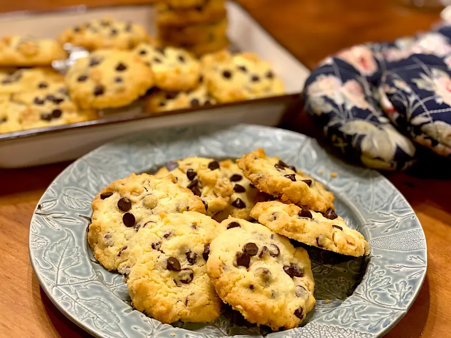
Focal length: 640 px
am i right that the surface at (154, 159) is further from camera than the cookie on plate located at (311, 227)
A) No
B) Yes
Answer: B
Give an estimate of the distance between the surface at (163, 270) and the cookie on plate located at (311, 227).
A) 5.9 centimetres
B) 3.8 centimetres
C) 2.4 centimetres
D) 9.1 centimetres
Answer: D
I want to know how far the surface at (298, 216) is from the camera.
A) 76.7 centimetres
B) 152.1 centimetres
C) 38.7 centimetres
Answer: C
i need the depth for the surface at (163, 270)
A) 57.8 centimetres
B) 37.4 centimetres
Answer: B
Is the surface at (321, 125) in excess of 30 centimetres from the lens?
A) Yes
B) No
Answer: A
